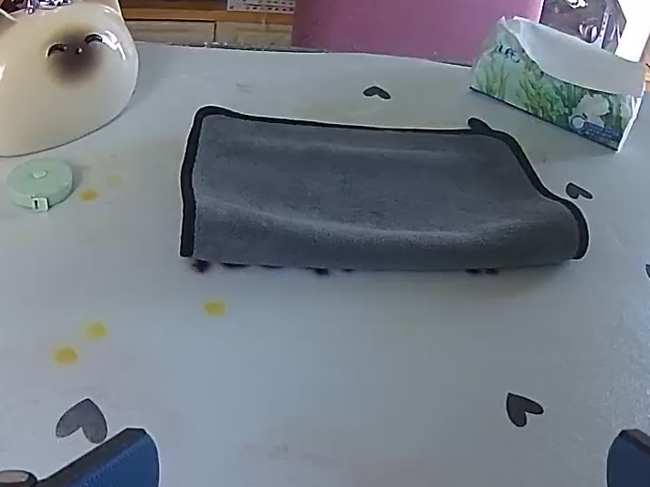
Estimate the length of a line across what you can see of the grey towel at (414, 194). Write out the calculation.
Real span ≈ 29.0 cm
Edges: (180, 183), (571, 202)
Apparent span = √((571 - 180)² + (202 - 183)²) = 391 px
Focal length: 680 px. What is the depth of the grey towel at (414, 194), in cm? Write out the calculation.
Distance = focal length · real span / apparent span = 680 · 29.0 / 391 = 50.4 cm
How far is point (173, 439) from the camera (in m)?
0.331
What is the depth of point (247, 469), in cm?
32.8
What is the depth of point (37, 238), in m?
0.417
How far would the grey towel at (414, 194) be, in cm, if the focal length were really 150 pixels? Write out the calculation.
Distance = focal length · real span / apparent span = 150 · 29.0 / 391 = 11.1 cm
